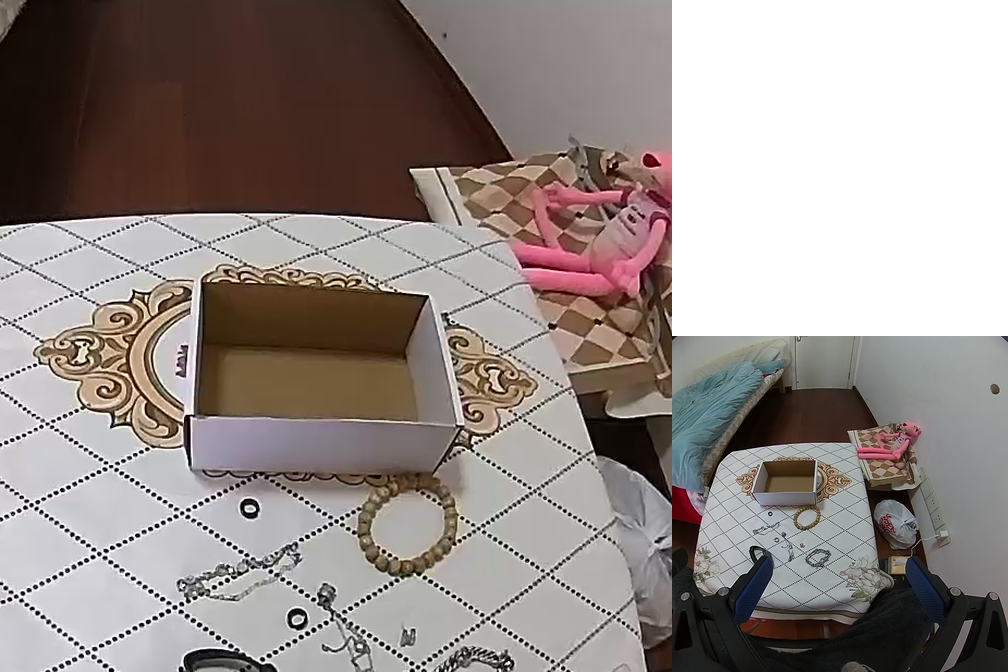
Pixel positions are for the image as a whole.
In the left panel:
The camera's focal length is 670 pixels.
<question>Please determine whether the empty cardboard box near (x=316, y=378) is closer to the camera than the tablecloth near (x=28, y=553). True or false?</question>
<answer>false</answer>
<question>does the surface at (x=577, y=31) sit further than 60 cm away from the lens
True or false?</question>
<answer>true</answer>
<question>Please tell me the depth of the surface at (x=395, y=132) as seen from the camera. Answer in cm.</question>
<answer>The surface at (x=395, y=132) sits about 164.7 cm away.</answer>
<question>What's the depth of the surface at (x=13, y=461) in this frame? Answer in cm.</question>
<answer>42.7 cm from the camera.</answer>
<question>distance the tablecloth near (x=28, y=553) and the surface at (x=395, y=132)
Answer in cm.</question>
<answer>The distance is about 146.9 cm.</answer>
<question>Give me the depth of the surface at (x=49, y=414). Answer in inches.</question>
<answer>Maybe 18.0 in.</answer>
